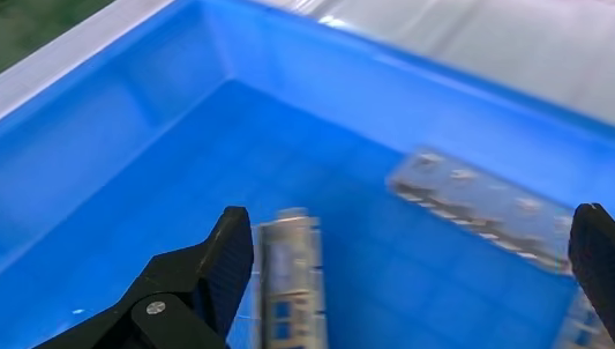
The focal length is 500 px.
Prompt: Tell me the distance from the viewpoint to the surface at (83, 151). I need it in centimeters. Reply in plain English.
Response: Relative to the camera, the surface at (83, 151) sits at a depth of 34.2 cm.

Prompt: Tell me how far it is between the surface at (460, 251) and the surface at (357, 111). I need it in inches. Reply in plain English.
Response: The surface at (357, 111) lies at a distance from the surface at (460, 251) of about 4.7 in.

